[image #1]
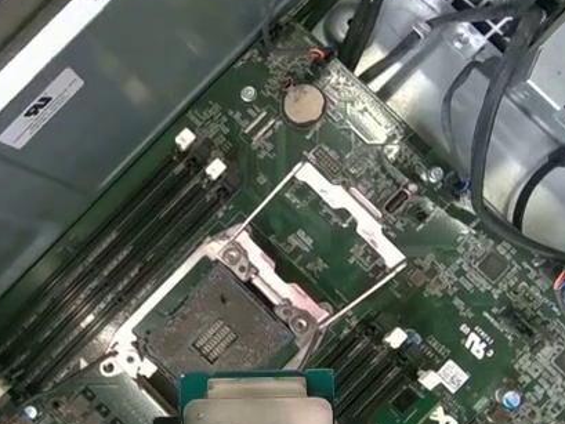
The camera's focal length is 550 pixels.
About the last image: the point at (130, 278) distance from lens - 265 mm
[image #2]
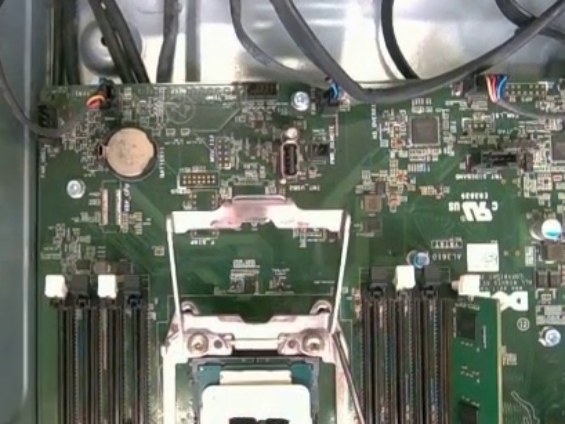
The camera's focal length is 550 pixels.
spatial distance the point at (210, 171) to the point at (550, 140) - 142 mm
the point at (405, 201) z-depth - 233 mm
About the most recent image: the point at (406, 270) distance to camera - 213 mm
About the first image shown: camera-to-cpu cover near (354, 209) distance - 276 mm
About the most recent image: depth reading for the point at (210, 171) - 228 mm
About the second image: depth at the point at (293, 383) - 218 mm
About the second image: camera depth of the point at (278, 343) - 219 mm
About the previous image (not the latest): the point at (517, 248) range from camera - 281 mm
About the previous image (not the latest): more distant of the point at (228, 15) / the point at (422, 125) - The point at (422, 125)
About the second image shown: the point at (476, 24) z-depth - 256 mm
